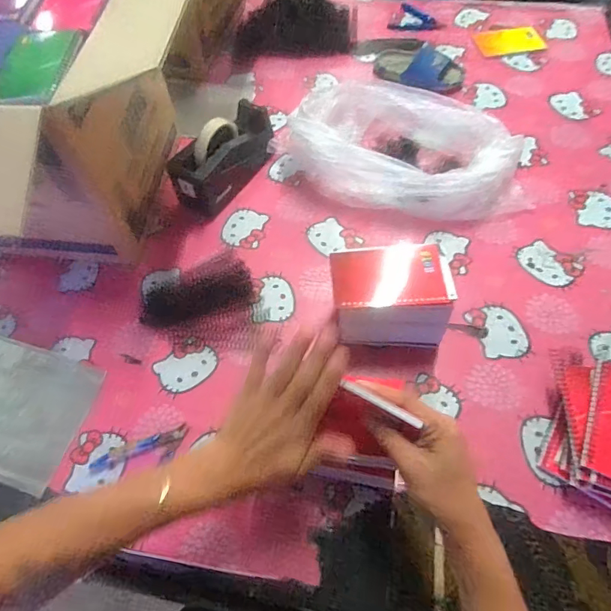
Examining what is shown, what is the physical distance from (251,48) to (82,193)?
2.136 ft

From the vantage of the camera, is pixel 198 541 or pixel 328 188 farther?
pixel 328 188

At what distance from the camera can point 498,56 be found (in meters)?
0.946

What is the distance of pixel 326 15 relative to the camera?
3.384 ft

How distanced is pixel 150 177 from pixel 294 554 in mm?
581

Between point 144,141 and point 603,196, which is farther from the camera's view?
point 603,196

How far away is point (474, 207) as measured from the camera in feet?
2.337

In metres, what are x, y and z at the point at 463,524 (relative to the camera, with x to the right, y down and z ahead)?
(0.124, 0.174, 0.371)

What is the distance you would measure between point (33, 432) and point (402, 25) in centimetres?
110.0

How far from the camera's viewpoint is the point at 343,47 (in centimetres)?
99.8

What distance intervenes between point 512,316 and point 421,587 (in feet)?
1.183

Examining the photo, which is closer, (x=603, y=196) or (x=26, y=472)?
(x=26, y=472)

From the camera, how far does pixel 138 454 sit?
0.548m

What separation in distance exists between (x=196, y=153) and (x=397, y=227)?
0.342 metres

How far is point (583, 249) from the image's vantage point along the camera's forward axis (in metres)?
0.708

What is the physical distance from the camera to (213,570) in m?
0.478

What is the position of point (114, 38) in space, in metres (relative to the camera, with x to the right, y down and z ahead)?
(-0.244, -0.341, 0.529)

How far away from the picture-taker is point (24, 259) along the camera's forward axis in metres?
0.691

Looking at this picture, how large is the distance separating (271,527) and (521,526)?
0.906ft

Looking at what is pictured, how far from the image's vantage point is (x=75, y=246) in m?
0.700

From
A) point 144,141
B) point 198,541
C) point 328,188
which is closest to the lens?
point 198,541

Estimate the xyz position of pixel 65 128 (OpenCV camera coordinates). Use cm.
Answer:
(-27.8, -20.6, 48.1)

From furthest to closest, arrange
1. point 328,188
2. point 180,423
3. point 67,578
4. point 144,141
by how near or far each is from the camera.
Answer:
point 328,188 → point 144,141 → point 180,423 → point 67,578
